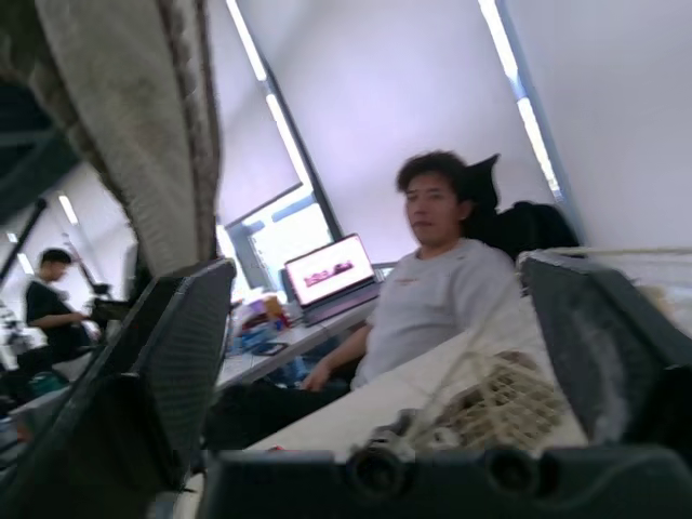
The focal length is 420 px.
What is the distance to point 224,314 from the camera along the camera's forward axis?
0.101m

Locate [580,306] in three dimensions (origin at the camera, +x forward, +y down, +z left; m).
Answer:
(0.079, 0.009, -0.044)

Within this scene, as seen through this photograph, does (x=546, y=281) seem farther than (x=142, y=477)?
Yes

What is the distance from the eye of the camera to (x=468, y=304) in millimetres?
973

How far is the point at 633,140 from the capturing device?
0.829 m

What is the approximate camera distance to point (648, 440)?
0.064 meters

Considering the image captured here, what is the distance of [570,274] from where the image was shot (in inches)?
3.23

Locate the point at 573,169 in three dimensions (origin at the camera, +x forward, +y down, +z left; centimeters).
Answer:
(98.7, -21.6, -53.3)

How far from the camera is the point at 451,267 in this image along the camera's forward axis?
103.3 cm

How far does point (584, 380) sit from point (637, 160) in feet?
3.130

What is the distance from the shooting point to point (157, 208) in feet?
0.753

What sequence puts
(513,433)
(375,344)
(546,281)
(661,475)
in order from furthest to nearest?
(375,344)
(513,433)
(546,281)
(661,475)

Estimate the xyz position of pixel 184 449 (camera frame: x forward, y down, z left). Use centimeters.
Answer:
(7.5, 3.4, 3.0)

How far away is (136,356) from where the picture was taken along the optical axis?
65mm

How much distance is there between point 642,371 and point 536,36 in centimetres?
109.2

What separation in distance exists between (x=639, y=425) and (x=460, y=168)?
3.630ft

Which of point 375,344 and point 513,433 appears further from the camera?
point 375,344

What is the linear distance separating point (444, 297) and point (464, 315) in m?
0.063

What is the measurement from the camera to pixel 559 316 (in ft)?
0.286

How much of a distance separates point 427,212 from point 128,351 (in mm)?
1062

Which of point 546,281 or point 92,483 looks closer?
point 92,483

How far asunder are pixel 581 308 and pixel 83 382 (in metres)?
0.085

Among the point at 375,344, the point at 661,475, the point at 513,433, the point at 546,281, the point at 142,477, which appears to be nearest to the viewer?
the point at 661,475
